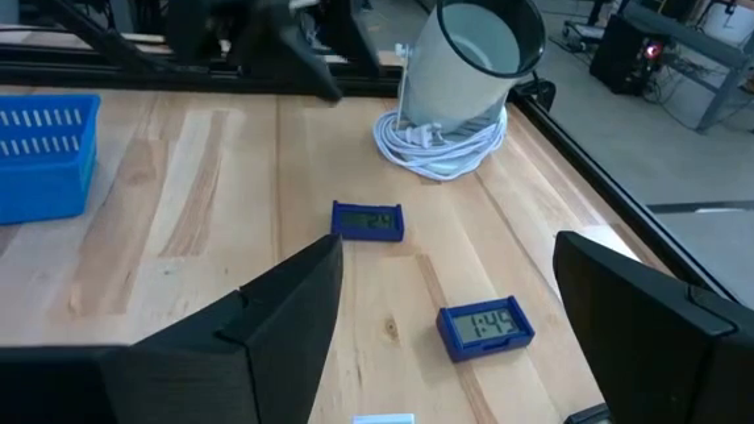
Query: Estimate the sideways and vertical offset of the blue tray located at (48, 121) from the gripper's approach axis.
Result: In the gripper frame, pointing the fingers straight at the blue tray located at (48, 121) calls for a shift of 334 mm left and 24 mm down.
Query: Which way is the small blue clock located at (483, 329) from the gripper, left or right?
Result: The side of the gripper that the small blue clock located at (483, 329) is on is the right.
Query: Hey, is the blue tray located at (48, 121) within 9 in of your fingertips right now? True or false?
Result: False.
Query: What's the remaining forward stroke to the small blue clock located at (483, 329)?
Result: Only counting the approach direction, the small blue clock located at (483, 329) is forward of the fingertip plane by 151 mm.
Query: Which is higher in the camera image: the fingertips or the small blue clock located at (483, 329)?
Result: The fingertips are higher in the camera image.
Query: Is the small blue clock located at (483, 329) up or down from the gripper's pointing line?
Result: To aim directly at the small blue clock located at (483, 329), the end effector must shift, in its own frame, down.
